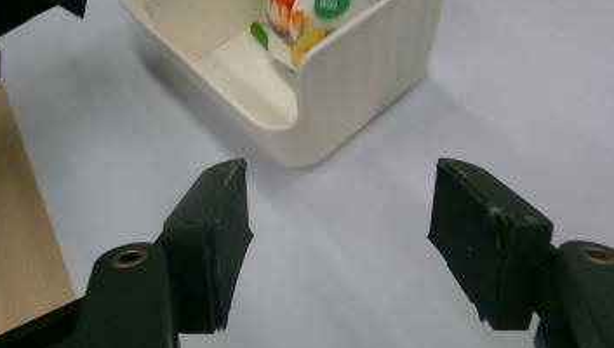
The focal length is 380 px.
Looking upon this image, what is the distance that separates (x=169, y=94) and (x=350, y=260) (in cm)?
21.2

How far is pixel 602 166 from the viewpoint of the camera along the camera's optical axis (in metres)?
0.196

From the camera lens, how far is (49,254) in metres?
0.248

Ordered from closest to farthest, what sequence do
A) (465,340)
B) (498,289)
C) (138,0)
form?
(498,289) < (465,340) < (138,0)

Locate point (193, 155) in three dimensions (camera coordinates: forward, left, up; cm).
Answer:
(26.7, 7.9, 1.3)

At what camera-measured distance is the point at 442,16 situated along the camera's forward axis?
0.296 m

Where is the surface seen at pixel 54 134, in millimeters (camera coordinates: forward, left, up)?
(319, 210, 33)

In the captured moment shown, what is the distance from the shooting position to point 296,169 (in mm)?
239

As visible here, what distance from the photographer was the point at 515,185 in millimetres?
201

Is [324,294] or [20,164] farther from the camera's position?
[20,164]

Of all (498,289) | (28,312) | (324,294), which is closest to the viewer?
(498,289)

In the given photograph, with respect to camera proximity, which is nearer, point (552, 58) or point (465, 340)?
point (465, 340)

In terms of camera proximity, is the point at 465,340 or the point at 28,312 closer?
the point at 465,340

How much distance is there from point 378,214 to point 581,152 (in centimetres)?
11.8

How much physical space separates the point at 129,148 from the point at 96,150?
0.098 ft

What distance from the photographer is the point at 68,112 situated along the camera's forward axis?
0.334m

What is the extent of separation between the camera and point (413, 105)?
0.248 meters

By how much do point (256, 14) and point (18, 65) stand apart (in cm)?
26.3

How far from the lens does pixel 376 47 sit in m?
0.193

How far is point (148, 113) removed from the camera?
308mm

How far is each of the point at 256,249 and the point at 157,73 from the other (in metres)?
0.208

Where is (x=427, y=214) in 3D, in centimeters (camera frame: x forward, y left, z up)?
(20.2, -6.5, -2.2)

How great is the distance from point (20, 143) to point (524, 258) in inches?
15.17
